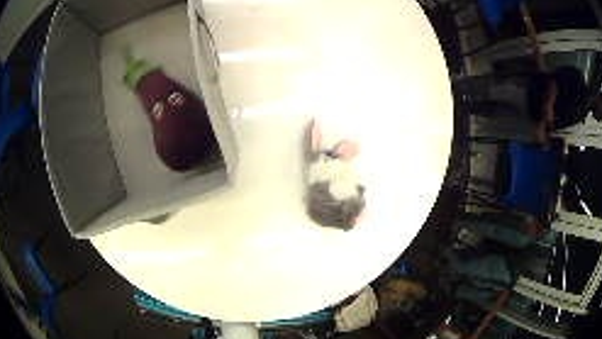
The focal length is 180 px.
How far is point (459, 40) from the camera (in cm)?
177.5
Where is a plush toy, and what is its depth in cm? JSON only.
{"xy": [335, 193], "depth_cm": 29.5}
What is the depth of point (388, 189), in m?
0.413
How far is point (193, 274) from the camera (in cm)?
27.5
